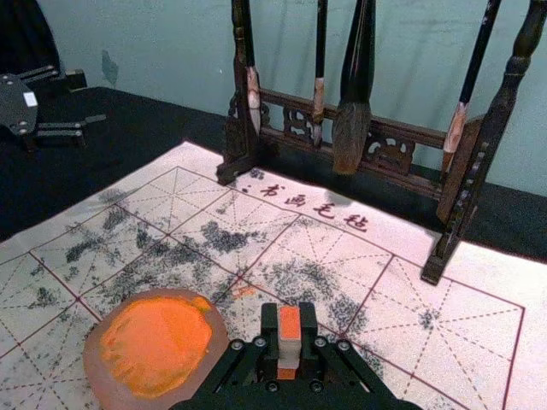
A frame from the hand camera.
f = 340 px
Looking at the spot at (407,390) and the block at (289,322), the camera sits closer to the block at (289,322).
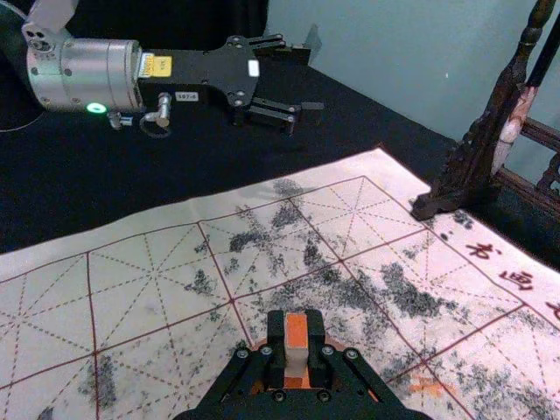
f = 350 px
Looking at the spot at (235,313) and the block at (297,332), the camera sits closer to the block at (297,332).
